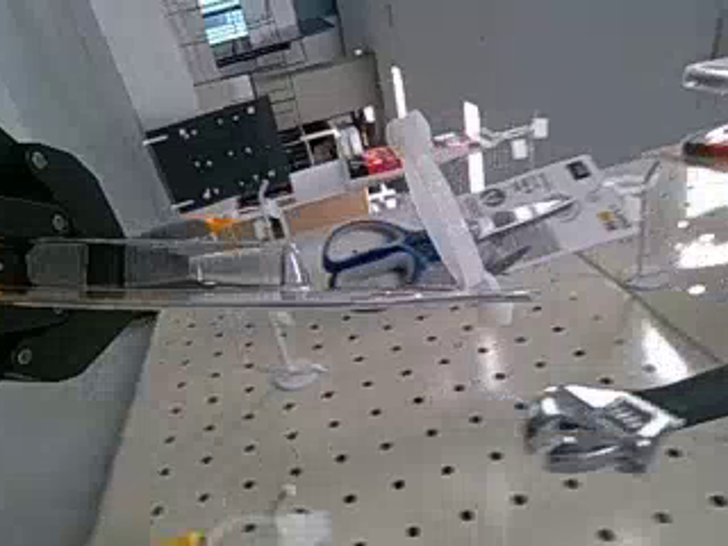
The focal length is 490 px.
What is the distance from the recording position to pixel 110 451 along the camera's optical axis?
38.1 cm

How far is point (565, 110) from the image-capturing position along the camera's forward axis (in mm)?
2663

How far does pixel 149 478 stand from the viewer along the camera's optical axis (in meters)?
0.32

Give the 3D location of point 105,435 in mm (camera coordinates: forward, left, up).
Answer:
(397, 215, -136)

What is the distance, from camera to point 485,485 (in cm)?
26.9

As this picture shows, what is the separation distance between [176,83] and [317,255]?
4686mm

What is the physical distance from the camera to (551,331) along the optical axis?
14.38 inches

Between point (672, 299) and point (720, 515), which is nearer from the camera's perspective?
point (720, 515)

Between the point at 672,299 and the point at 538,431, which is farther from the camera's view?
the point at 672,299

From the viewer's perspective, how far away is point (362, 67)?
6.14m

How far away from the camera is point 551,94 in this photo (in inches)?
107.92

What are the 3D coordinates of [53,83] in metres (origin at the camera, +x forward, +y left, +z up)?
(2.755, 1.795, 1.102)

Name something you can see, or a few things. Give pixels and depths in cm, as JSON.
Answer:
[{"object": "card", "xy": [585, 224], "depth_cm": 32.8}]

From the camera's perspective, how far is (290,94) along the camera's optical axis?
232.26 inches

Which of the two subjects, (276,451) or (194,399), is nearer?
(276,451)

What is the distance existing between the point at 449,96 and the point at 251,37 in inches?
129.39

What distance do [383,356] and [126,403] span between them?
0.24 metres

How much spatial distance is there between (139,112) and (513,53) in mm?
3221
